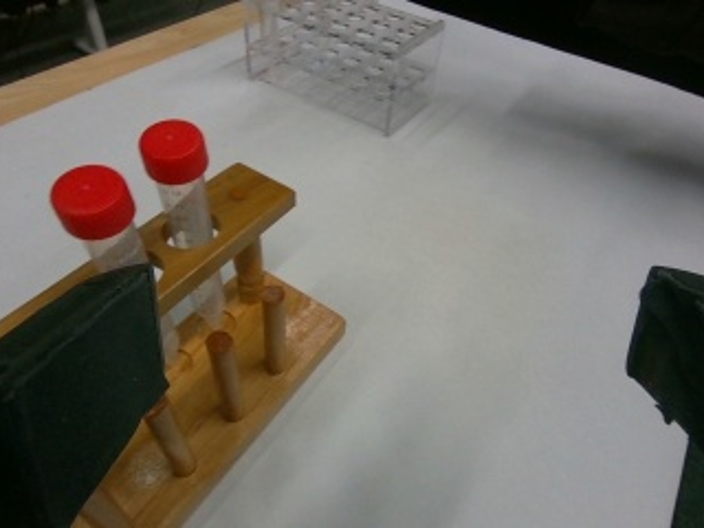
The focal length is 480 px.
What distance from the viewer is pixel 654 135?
0.439 metres

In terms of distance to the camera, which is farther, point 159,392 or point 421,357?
point 421,357

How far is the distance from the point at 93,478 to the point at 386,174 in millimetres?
323

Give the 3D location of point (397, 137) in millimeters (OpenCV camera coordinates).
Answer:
(38, -107, 405)

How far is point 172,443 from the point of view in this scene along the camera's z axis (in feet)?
0.564

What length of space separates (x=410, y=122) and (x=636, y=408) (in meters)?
0.283

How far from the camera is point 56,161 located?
1.138ft

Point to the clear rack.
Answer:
(346, 56)

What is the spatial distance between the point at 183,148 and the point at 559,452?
21.4cm

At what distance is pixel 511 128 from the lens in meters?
0.428

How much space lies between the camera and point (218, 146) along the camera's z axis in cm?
37.5

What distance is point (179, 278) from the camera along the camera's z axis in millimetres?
174

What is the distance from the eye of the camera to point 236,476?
0.211 meters

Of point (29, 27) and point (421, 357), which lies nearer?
point (421, 357)

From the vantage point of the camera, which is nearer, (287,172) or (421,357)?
(421,357)

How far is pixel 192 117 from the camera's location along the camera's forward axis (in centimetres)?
40.0

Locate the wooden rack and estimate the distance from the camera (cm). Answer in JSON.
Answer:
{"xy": [247, 331], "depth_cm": 24.4}

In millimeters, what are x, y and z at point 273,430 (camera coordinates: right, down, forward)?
(-37, 79, 227)

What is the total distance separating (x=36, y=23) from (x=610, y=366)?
227.2 cm
